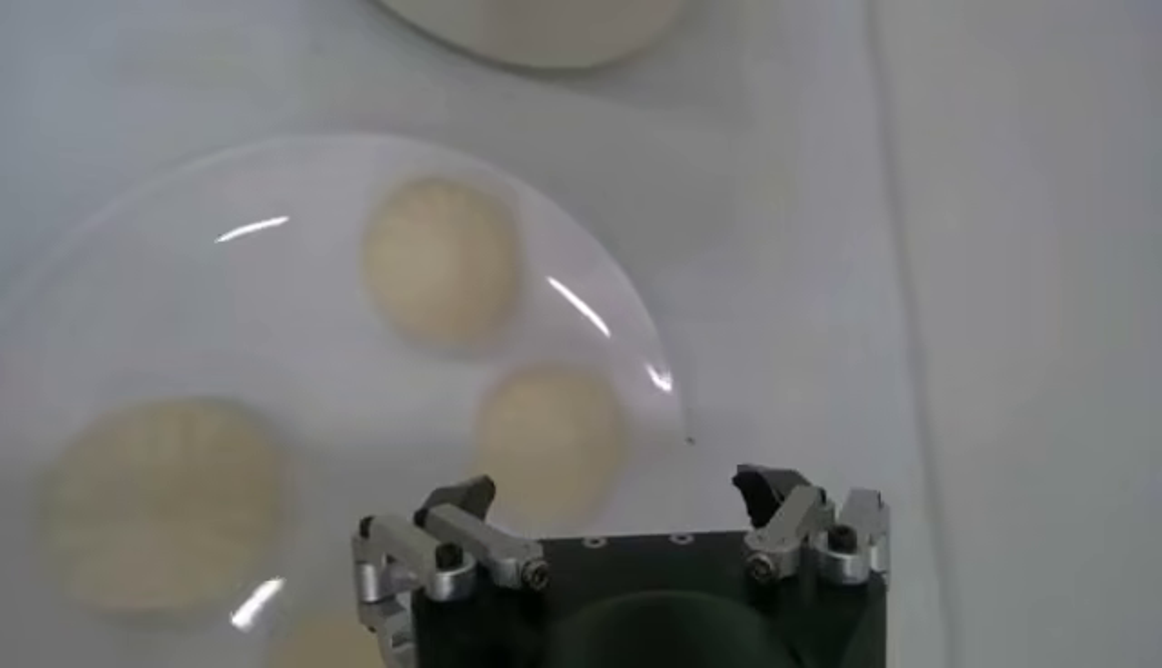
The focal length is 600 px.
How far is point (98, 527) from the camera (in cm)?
24.0
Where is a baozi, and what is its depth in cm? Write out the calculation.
Position in the image: (549, 434)
Endpoints: (539, 367), (565, 521)
Apparent size = √((565 - 539)² + (521 - 367)²) = 156 px
Physical size ≈ 8.5 cm
Distance = focal length · physical size / apparent size = 600 · 8.5 / 156 = 32.7 cm
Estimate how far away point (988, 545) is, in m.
0.472
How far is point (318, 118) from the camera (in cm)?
32.0
